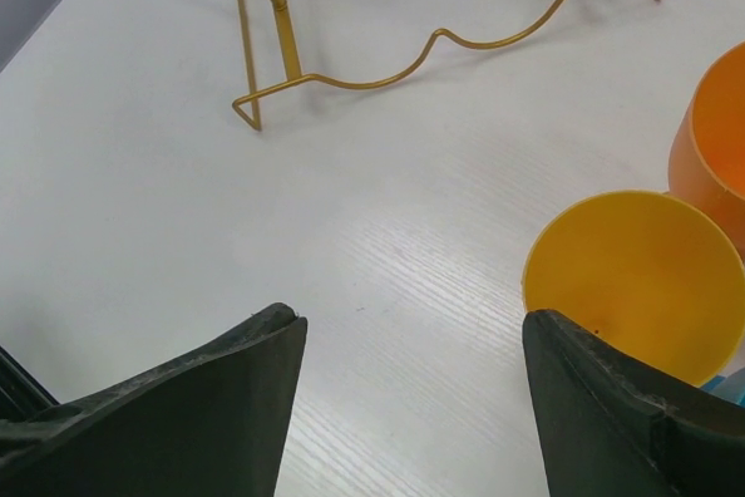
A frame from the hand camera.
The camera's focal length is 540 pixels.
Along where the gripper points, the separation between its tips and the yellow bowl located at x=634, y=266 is 7.3 cm.
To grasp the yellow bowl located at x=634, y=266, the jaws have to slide right.
